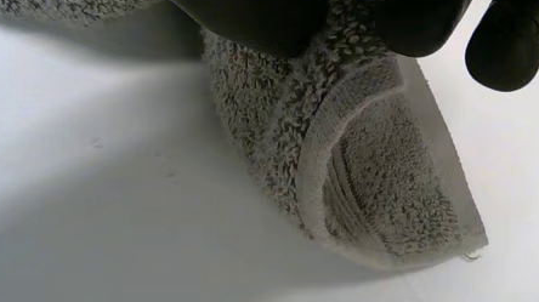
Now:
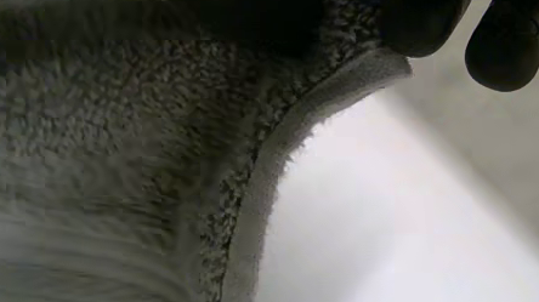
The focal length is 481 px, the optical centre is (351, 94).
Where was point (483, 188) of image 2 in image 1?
out of view
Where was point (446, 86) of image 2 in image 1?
out of view
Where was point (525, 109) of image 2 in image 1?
out of view
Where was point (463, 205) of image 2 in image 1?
out of view
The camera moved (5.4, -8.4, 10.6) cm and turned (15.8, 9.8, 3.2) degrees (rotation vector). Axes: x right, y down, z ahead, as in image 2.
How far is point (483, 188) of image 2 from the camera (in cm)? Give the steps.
In image 1: out of view, so can't triangulate
Depth ≈ 53.4 cm
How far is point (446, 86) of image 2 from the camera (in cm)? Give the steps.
In image 1: out of view, so can't triangulate
Depth ≈ 55.8 cm
